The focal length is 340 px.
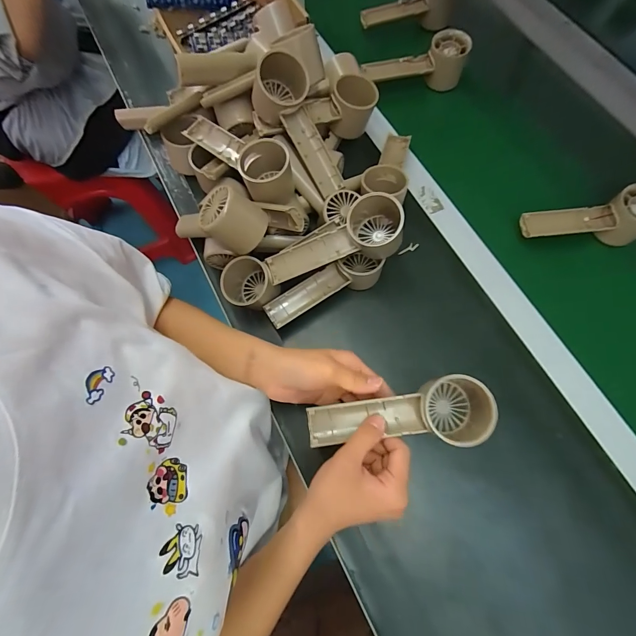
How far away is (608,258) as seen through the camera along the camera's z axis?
558 millimetres

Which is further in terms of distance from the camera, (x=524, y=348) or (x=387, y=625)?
(x=524, y=348)

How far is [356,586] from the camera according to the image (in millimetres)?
345

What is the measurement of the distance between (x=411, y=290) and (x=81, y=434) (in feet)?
1.19

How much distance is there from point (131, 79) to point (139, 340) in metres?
0.57

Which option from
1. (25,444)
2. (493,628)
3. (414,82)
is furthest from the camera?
(414,82)

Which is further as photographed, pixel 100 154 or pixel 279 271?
pixel 100 154

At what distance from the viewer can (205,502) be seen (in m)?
0.24

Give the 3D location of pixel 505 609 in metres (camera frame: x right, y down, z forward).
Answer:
(0.181, 0.281, 0.325)

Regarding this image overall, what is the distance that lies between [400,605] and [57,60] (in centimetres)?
99.4

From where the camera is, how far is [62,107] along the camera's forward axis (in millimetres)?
731

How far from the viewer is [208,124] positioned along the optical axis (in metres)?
0.43

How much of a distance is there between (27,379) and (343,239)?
29.6cm

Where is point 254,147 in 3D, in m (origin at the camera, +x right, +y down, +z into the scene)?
(-0.072, -0.195, 0.393)

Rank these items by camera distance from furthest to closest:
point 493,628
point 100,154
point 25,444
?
1. point 100,154
2. point 493,628
3. point 25,444

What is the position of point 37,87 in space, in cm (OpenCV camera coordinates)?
(-54.5, -44.8, 67.1)

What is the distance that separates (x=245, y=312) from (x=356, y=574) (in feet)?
1.04

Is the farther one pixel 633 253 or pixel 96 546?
pixel 633 253

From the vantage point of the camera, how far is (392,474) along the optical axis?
0.913 ft

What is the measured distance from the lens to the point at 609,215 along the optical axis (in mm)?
422

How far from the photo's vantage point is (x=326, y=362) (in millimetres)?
306

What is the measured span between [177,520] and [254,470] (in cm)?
11.5

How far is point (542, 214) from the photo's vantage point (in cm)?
43.5
